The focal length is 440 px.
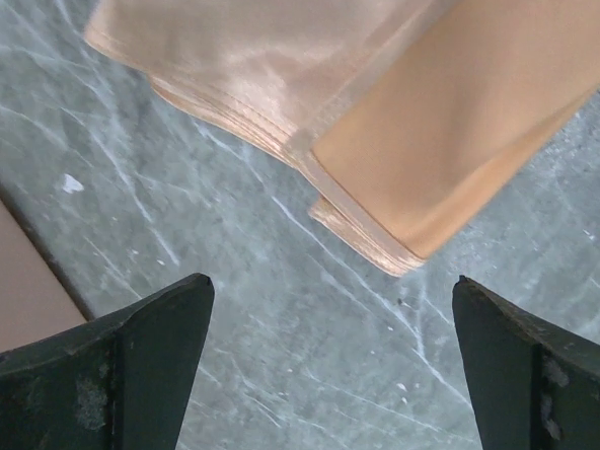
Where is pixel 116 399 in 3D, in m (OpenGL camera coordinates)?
(-0.037, -0.036, -0.093)

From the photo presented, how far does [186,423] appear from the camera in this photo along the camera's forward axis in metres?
0.348

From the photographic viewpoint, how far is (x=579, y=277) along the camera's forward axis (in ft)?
0.641

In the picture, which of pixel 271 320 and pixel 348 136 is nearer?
pixel 348 136

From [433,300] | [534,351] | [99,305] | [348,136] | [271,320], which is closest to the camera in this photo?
[534,351]

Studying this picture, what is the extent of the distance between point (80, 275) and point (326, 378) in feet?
0.549

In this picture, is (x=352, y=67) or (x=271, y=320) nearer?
(x=352, y=67)

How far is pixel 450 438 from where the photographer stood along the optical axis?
0.919ft

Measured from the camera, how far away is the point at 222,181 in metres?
0.222

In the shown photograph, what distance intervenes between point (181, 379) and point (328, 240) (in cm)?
11.3

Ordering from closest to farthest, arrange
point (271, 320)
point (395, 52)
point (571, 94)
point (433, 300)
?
point (571, 94) → point (395, 52) → point (433, 300) → point (271, 320)

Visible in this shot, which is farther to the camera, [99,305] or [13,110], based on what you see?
[99,305]

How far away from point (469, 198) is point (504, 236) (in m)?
0.037

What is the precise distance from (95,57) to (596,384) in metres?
0.221

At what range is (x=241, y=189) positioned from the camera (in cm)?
22.1

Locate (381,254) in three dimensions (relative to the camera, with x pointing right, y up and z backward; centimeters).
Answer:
(3.8, -1.4, -19.8)

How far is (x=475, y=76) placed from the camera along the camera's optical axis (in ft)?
0.489

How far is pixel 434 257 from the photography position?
212 millimetres

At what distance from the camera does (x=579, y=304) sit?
0.203 metres

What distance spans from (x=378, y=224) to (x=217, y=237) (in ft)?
0.308

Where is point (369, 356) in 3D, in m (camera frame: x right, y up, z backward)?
(0.042, -0.079, -0.259)

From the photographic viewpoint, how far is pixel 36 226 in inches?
10.72
